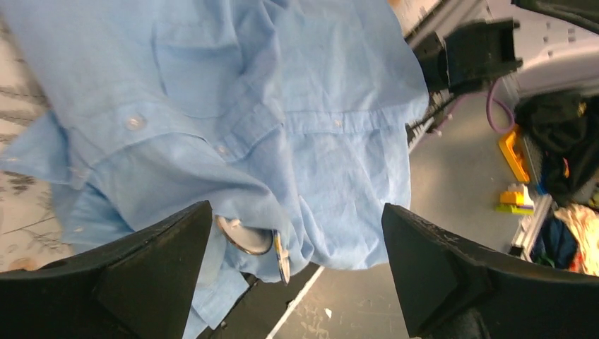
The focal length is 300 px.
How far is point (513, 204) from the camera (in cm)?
63.0
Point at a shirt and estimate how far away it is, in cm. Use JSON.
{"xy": [236, 104], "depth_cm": 28.2}
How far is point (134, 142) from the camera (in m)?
0.20
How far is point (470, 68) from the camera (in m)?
0.38
